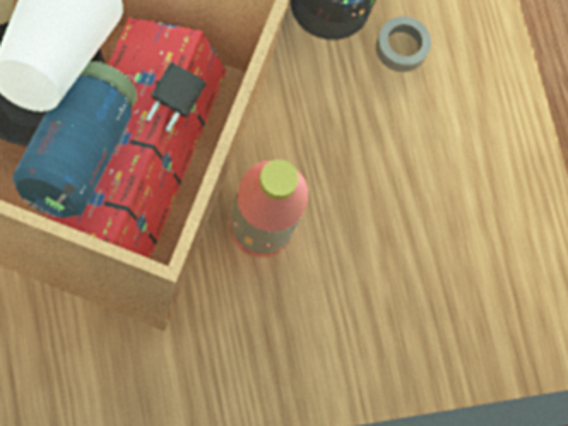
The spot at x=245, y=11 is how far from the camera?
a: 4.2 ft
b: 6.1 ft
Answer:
a
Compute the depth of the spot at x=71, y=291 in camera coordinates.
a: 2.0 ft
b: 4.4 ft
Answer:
b
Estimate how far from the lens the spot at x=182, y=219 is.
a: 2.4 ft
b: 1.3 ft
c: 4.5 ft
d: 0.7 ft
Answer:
c
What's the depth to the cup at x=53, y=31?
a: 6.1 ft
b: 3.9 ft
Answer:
b
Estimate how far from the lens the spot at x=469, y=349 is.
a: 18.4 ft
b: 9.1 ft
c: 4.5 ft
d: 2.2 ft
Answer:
c
